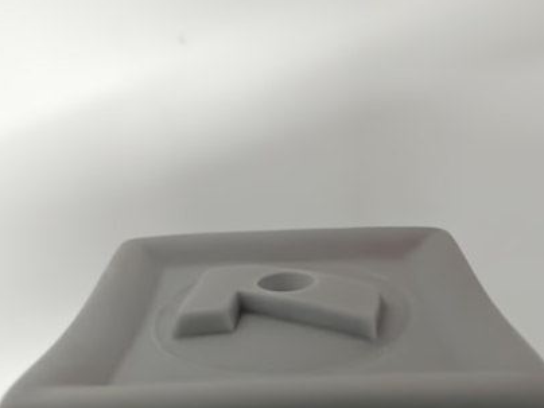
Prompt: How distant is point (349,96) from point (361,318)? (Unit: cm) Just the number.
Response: 6.1

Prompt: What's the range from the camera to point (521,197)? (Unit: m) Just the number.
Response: 0.138

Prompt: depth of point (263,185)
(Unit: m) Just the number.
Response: 0.141

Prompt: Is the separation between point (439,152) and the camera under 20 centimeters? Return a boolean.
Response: true

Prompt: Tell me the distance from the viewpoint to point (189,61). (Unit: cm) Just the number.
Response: 13.5

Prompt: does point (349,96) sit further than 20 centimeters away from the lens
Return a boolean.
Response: false

